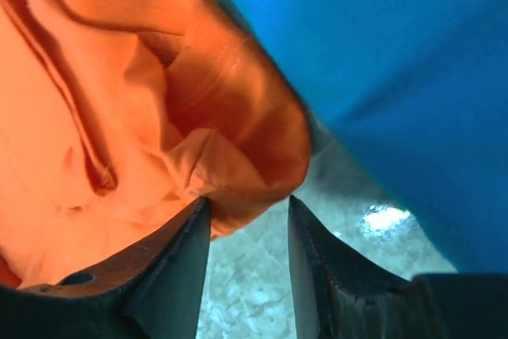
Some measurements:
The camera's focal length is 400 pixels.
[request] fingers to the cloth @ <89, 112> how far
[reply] roughly 11.6cm
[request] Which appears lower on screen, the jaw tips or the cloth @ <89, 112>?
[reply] the jaw tips
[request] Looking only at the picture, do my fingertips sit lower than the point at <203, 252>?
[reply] no
